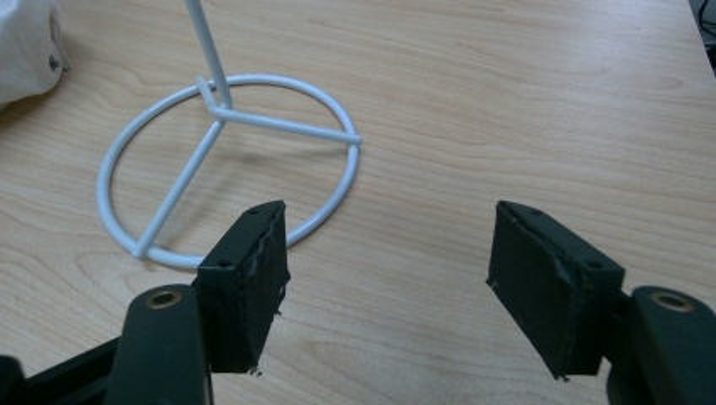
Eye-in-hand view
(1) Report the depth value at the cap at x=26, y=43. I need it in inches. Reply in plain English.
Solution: The camera is 8.4 inches from the cap at x=26, y=43.
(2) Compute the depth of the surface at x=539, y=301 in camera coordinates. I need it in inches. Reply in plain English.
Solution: 3.1 inches, roughly.
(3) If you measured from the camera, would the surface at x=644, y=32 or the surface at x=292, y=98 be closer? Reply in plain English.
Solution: The nearer one is the surface at x=292, y=98.
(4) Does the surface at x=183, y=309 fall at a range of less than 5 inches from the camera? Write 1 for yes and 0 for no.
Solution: 1
